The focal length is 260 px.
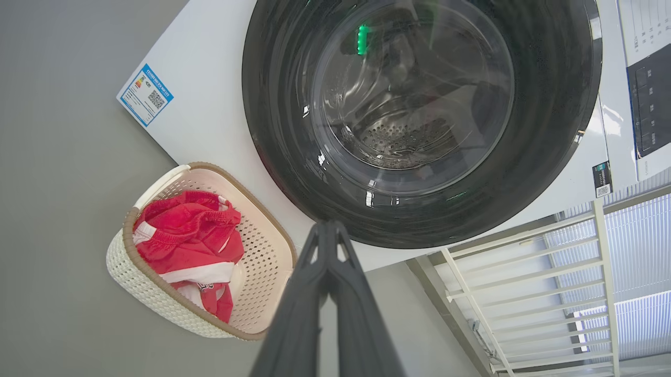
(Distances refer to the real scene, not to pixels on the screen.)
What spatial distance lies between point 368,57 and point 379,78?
36 millimetres

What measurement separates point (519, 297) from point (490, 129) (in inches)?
71.27

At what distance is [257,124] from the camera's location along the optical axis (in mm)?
396

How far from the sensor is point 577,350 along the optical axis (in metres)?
1.601

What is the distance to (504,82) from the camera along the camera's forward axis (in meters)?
0.336

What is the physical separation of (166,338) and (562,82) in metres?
0.661

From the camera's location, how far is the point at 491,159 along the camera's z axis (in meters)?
0.374

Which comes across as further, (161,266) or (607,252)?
(607,252)

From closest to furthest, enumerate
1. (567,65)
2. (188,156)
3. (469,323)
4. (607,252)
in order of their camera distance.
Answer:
(567,65)
(188,156)
(607,252)
(469,323)

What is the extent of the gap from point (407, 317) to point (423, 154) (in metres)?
1.076

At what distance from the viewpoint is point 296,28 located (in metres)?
0.327

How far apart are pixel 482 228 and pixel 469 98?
20.5 centimetres

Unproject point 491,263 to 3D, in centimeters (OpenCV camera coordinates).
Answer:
(97.4, 50.6, 158.1)

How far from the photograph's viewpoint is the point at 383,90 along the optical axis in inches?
15.94

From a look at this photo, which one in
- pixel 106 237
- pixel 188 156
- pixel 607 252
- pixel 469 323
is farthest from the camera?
pixel 469 323

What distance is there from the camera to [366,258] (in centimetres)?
55.1

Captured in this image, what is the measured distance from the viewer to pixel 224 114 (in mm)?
438

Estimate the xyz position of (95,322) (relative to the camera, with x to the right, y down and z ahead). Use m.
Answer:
(-0.326, 0.190, 0.327)

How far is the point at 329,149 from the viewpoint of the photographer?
44.6 centimetres

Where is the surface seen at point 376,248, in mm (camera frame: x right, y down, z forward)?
(85, 137, 533)

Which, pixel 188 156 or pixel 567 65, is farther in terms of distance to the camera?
pixel 188 156

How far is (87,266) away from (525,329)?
2.306m

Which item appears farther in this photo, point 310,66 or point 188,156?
point 188,156
